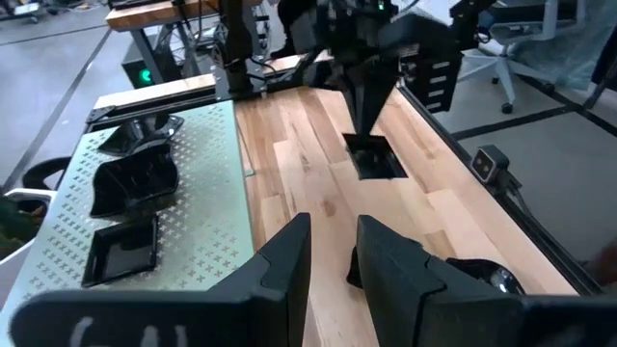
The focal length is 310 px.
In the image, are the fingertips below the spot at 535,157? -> Yes.
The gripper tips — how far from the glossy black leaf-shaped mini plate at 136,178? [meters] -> From the fingertips, the distance to the glossy black leaf-shaped mini plate at 136,178 comes to 0.341m.
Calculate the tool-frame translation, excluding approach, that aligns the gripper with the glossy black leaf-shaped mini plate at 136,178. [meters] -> Aligning the claw with the glossy black leaf-shaped mini plate at 136,178 in gripper coordinates takes 0.219m to the left and 0.074m down.
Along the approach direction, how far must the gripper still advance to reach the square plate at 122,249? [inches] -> In the gripper's forward direction, the gap from the tips to the square plate at 122,249 measures 6.4in.
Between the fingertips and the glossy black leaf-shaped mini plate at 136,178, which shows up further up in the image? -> In the image, the glossy black leaf-shaped mini plate at 136,178 appears further up.
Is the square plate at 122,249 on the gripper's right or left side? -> To grasp the square plate at 122,249, the jaws have to slide left.
